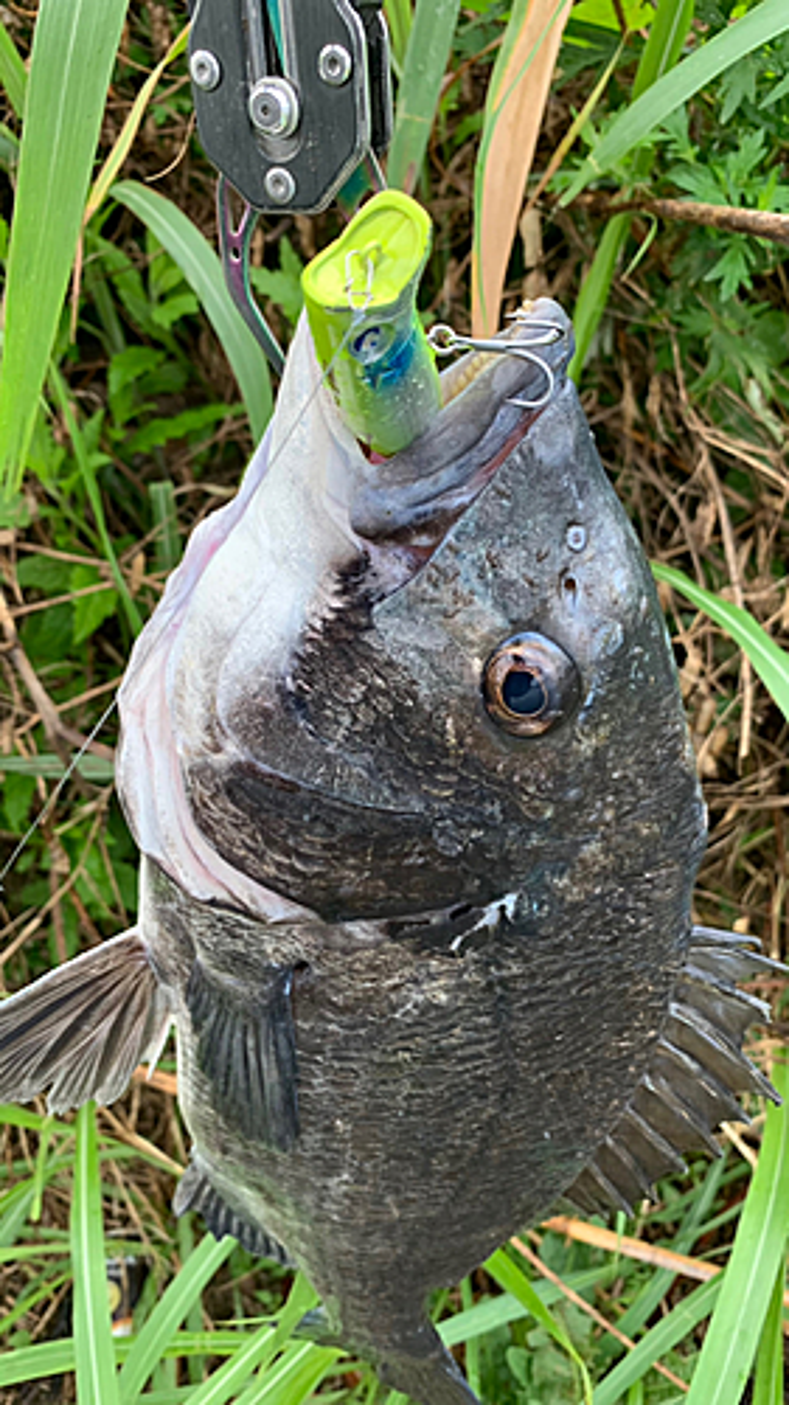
[request] More than 220 millimeters between the camera and the fishing lure seen at [374, 324]?
[reply] Yes.
[request] How far is the point at [568, 591] from me, looking through this camera?
[reply] 358 millimeters.
[request] Estimate depth: the point at [329, 1131].
[reply] 423 millimeters.
[request] Please report the distance between the lens and the point at [296, 436].
[reply] 363 millimeters.
[request] Check whether the distance from the camera to the point at [169, 805] is below 240 millimeters.
[reply] No.
